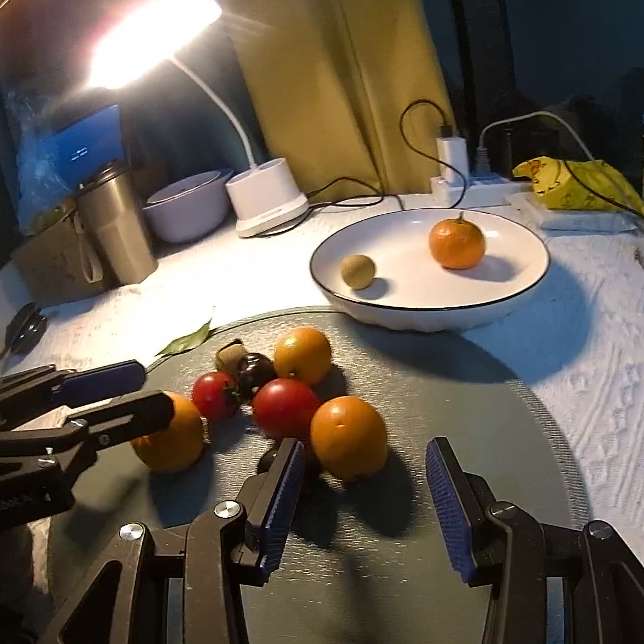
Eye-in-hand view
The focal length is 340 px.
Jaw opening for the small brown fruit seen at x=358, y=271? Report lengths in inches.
about 1.0 in
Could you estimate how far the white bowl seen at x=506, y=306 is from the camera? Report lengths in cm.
about 17.5 cm
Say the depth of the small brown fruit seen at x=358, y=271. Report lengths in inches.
about 9.1 in
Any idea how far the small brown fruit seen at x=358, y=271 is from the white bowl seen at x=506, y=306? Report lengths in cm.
about 10.5 cm
